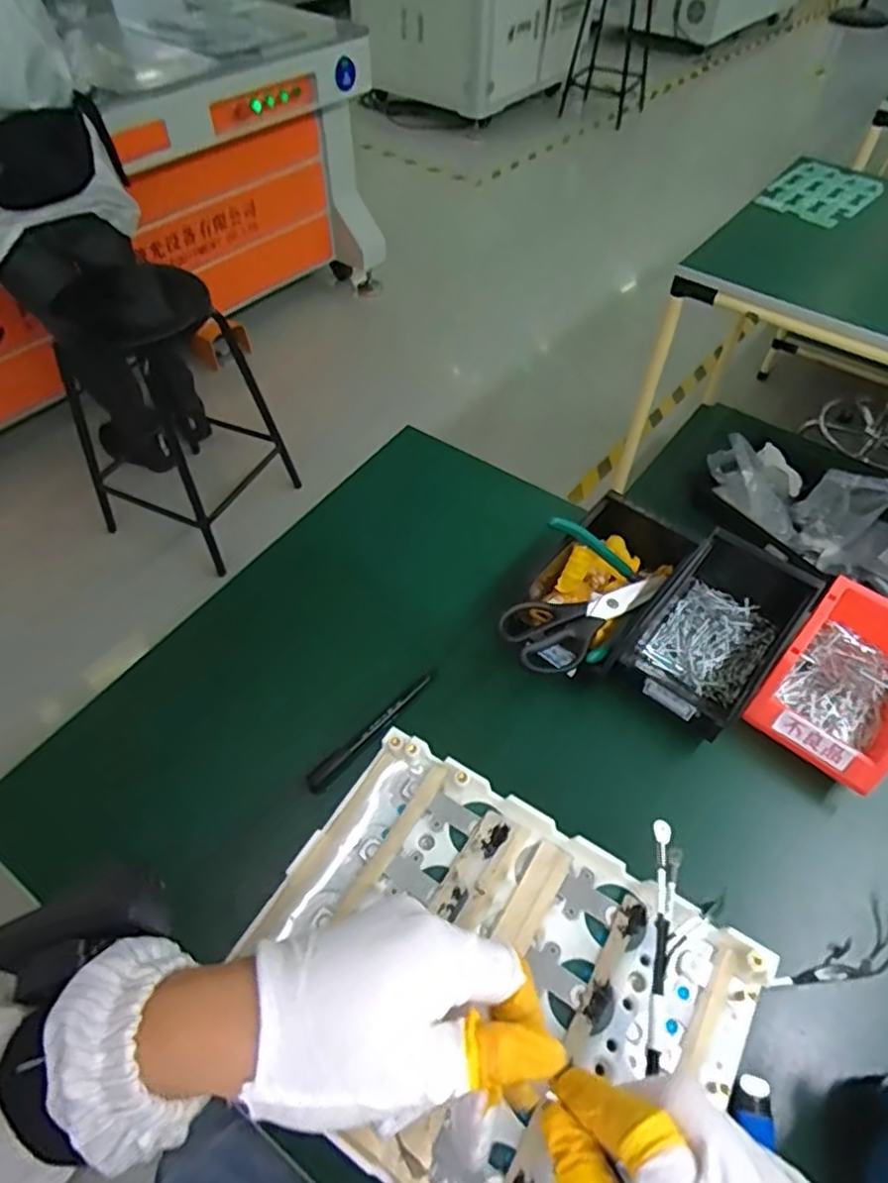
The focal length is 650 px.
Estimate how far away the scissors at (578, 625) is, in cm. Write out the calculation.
Edge pixels: (499, 621), (661, 585)
True size across the line of sight ≈ 15.1 cm
Size in the image = √((661 − 499)² + (621 − 585)²) = 166 px
Distance from the camera = focal length × true size ÷ size in the image = 650 × 15.1 ÷ 166 = 59.1 cm
